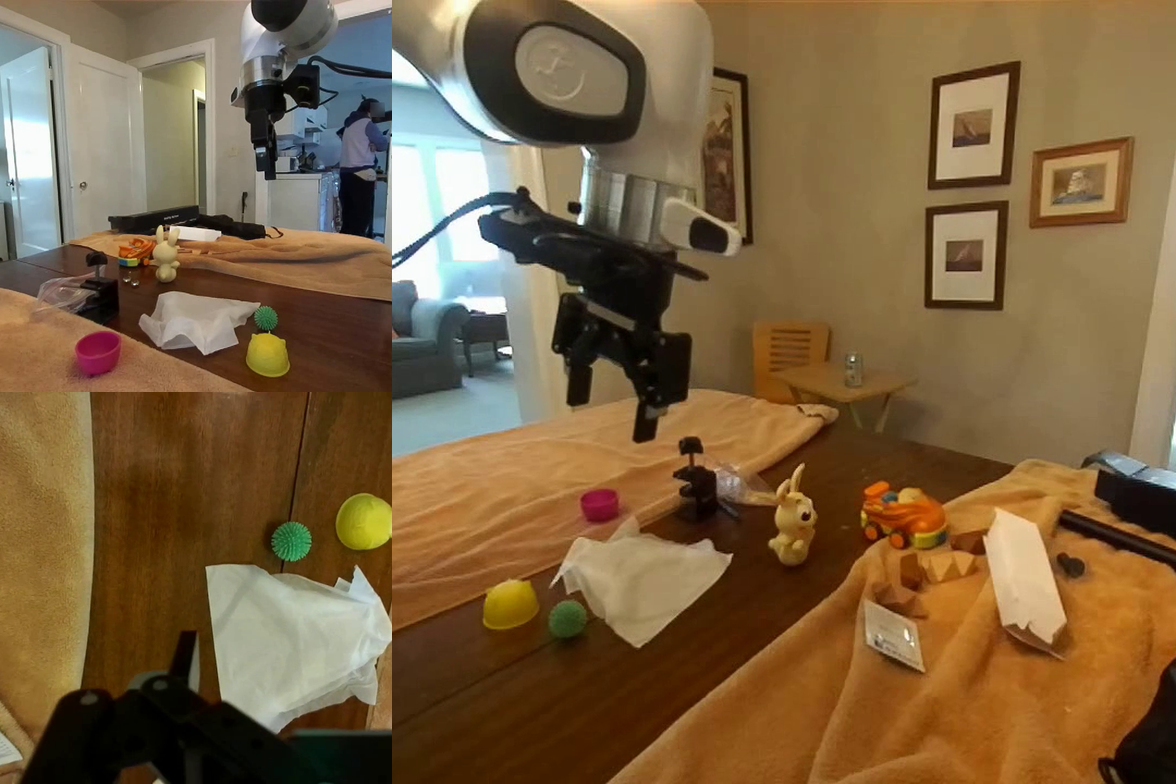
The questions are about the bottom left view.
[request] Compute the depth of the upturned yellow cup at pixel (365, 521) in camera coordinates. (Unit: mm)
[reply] 396 millimeters
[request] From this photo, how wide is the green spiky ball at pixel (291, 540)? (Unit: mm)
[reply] 40 millimeters
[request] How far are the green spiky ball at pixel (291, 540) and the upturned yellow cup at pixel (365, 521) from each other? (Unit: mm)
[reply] 78 millimeters
